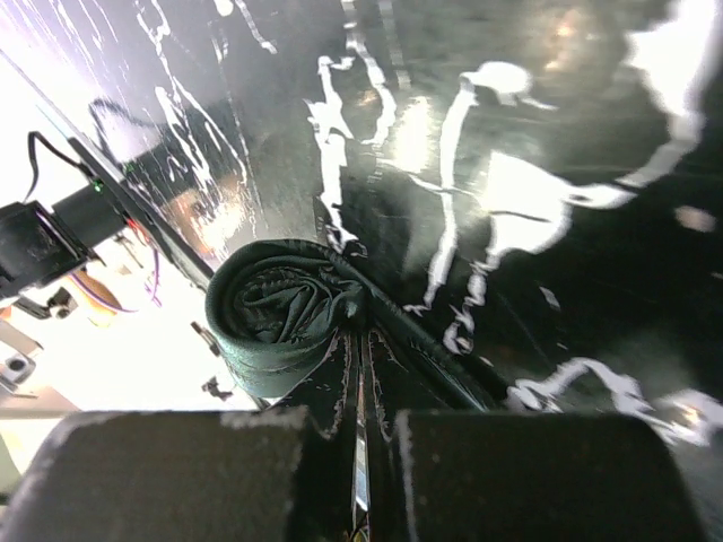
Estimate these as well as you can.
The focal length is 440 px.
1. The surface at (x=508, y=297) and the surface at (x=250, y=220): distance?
roughly 13.0 cm
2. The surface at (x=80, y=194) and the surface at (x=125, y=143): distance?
roughly 23.9 cm
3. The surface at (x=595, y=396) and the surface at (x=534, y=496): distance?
roughly 6.4 cm
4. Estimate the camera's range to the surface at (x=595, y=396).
8.5 cm or so.
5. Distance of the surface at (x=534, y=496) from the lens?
That's 3.0 cm.
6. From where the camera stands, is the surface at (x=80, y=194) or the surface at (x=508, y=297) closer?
the surface at (x=508, y=297)
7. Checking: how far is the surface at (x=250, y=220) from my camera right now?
Estimated at 18.8 cm.
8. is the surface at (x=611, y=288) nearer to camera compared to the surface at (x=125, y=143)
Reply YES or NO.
YES
